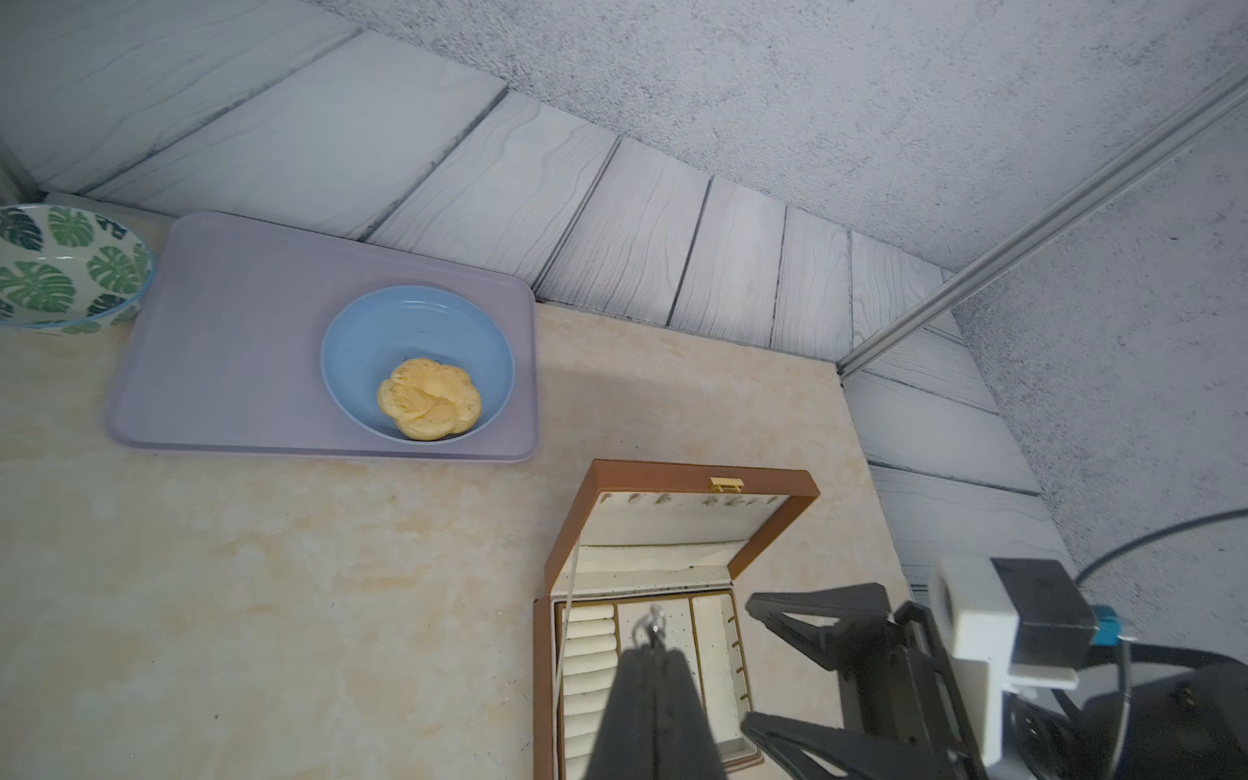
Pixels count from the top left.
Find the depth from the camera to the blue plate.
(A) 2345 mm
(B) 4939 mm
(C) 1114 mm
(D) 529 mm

D

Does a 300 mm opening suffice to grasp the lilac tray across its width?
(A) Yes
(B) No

A

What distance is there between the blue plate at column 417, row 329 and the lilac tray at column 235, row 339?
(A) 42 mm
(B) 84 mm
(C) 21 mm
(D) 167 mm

D

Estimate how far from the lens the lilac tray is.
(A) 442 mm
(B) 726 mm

A

